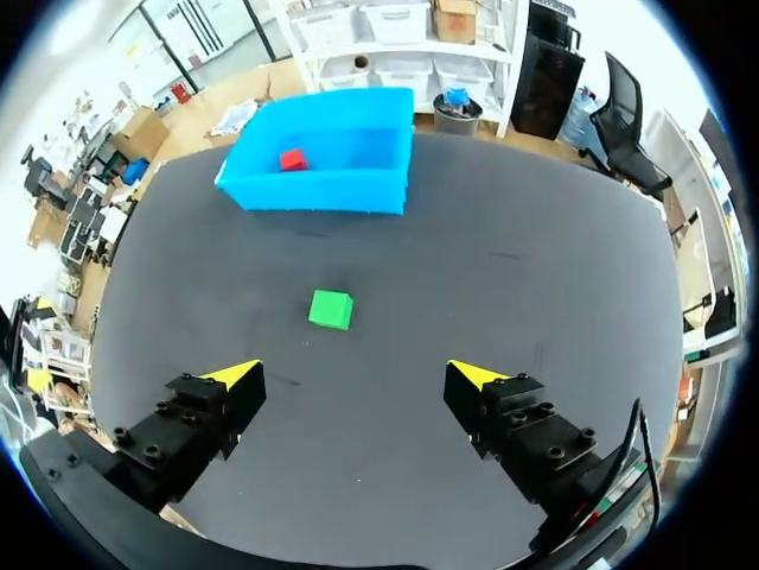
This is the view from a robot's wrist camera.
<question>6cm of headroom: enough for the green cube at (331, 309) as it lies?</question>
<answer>yes</answer>
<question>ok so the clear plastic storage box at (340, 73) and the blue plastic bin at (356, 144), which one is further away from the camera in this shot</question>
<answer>the clear plastic storage box</answer>
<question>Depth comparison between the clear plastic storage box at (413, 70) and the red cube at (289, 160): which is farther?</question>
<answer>the clear plastic storage box</answer>
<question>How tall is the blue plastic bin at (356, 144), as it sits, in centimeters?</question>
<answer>approx. 6.9cm</answer>
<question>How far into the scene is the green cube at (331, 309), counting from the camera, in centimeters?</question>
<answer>approx. 21.3cm</answer>
